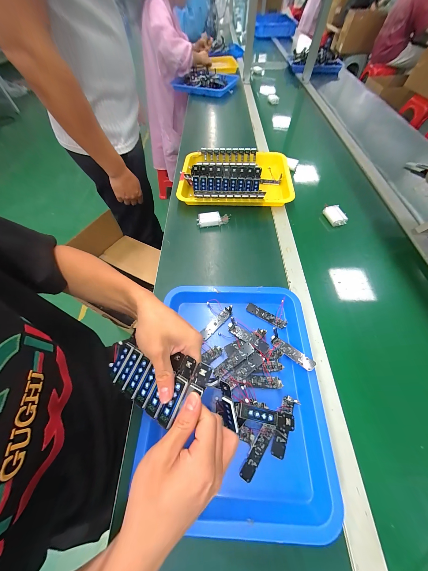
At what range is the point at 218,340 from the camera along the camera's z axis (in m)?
0.358

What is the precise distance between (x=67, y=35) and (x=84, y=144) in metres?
0.211

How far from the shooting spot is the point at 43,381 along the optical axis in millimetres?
233

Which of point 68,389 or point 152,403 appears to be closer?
point 152,403

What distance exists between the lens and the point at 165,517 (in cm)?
14.9

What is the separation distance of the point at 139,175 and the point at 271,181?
2.131 ft

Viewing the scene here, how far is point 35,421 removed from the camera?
0.705 feet

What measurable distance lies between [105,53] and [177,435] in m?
0.832

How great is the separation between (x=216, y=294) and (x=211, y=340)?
90 millimetres

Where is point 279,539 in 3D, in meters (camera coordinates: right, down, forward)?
(0.074, 0.287, 0.215)

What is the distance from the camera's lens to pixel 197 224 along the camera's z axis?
1.694 feet

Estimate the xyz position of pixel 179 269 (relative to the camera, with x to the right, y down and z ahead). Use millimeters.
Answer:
(-83, -39, 455)

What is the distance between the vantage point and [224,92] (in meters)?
1.041

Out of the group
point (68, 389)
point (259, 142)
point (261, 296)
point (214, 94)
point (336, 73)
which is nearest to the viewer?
point (68, 389)

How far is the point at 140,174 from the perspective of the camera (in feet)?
2.981

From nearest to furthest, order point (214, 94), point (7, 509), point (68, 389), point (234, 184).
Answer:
point (7, 509)
point (68, 389)
point (234, 184)
point (214, 94)

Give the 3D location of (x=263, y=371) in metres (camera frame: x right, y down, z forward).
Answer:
(0.085, 0.147, 0.326)

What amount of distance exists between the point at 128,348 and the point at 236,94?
4.571 feet

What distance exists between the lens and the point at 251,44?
129.2 centimetres

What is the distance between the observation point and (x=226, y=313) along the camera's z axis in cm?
37.9

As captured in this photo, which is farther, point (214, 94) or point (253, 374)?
point (214, 94)

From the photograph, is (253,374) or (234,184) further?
(234,184)

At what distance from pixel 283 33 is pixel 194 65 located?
131.8cm
